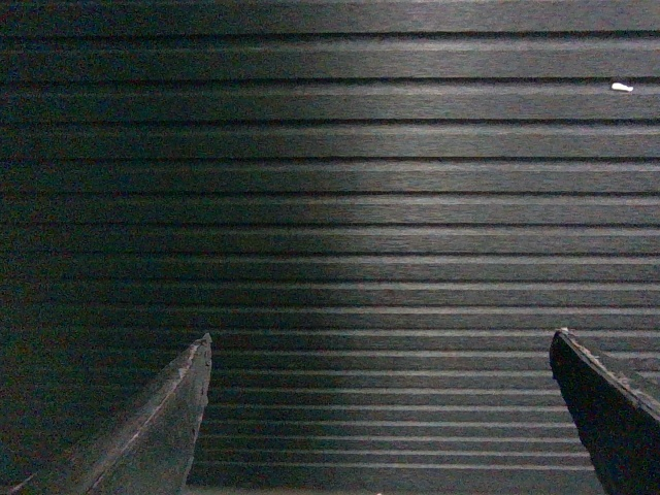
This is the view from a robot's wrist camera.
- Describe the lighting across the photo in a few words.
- dim, darker on the left
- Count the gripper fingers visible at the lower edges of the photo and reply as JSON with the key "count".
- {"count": 2}
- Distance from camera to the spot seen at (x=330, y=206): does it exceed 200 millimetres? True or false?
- true
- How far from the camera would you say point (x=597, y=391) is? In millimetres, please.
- 80 millimetres
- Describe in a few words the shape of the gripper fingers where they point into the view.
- tapered, wedge-like
